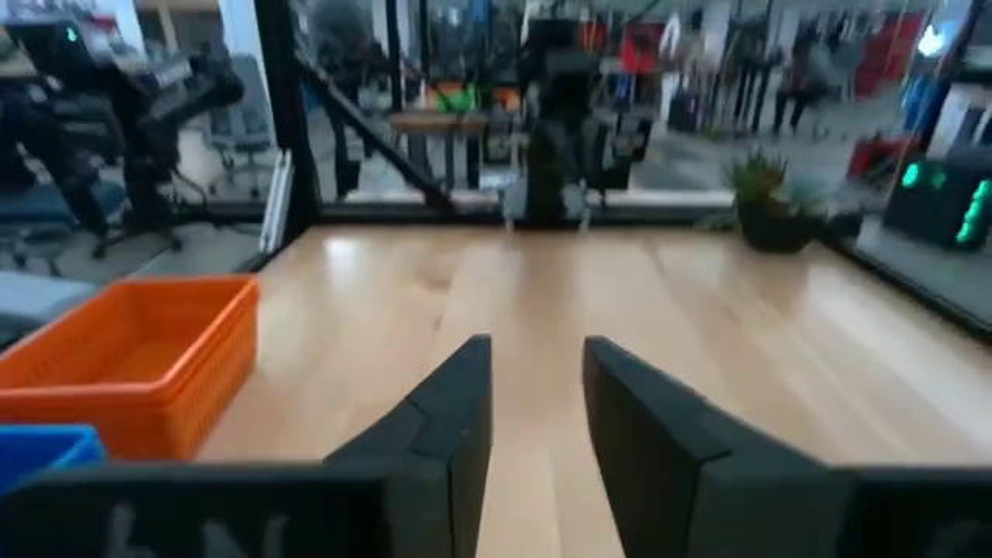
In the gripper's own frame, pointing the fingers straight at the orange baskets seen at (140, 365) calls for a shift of 291 mm to the left and 145 mm down.
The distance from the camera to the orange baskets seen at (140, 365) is 393 mm.
